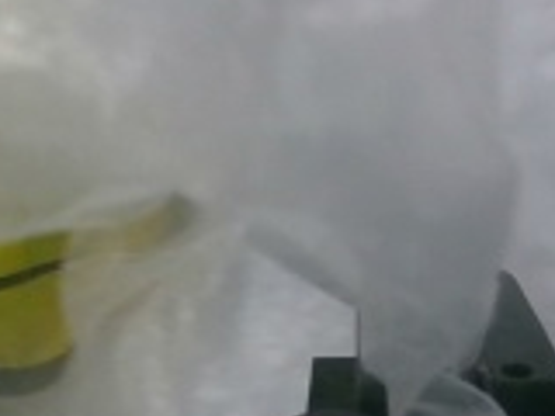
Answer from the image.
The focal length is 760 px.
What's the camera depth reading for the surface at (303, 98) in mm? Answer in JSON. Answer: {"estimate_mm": 170}
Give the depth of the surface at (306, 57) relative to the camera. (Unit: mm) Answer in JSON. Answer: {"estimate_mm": 174}
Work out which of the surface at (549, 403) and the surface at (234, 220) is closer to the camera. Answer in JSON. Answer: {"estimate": "surface at (549, 403)"}
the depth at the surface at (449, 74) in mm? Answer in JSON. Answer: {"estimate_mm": 161}
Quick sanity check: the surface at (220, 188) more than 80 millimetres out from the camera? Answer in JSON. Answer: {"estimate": true}
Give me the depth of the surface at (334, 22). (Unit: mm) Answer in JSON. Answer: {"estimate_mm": 176}
